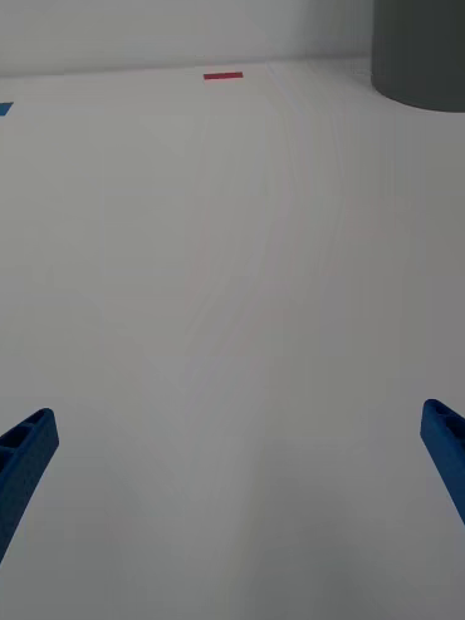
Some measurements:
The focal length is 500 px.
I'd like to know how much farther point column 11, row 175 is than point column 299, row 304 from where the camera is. 12.4 centimetres
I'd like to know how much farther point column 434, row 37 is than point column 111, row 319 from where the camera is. 14.2 centimetres
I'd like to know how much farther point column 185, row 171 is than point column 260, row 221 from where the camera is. 5.5 centimetres
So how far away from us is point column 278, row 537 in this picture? 18.8 centimetres
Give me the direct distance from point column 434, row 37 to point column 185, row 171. 25.5 centimetres
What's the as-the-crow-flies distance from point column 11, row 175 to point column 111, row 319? 20.6 centimetres
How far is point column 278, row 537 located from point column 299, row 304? 12.7 centimetres
